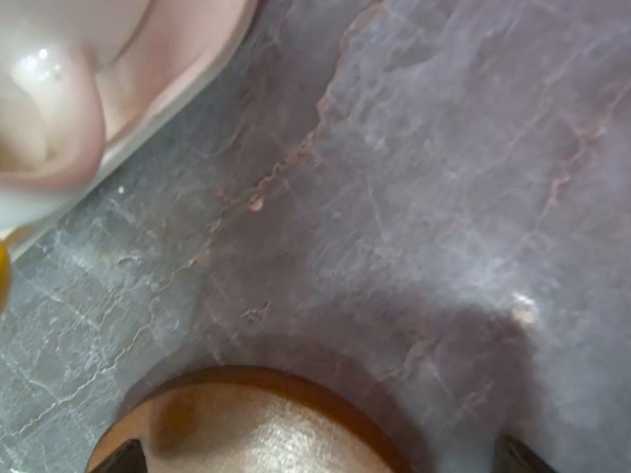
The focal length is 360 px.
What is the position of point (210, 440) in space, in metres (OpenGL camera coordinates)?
(-0.028, -0.051, -0.092)

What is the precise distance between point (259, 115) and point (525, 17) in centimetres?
6.5

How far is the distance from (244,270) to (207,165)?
0.03 metres

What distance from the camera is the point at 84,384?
0.370ft

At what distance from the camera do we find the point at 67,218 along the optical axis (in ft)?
0.35

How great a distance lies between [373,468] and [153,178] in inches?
3.64

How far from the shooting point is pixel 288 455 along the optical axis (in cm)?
8.8

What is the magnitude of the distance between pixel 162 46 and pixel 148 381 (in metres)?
0.09

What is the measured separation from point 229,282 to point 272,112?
0.146 ft

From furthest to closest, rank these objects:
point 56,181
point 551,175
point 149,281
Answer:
point 149,281
point 551,175
point 56,181

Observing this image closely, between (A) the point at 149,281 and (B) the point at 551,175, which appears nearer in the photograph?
(B) the point at 551,175

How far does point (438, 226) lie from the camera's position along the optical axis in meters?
0.09

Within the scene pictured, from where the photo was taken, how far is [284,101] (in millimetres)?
93

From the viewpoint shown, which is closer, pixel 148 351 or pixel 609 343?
pixel 609 343

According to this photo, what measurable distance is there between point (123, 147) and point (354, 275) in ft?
0.21

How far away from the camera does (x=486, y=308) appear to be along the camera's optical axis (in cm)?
9.0

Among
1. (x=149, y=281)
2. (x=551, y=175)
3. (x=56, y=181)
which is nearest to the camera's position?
(x=56, y=181)

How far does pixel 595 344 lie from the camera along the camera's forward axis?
86 mm

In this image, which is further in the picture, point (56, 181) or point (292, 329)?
point (292, 329)

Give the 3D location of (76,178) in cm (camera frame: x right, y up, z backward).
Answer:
(-4.5, 1.0, -6.7)

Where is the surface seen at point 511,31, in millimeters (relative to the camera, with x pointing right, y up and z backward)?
(44, 43, -83)

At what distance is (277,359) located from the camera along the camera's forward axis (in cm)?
10.1

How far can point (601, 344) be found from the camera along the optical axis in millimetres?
86
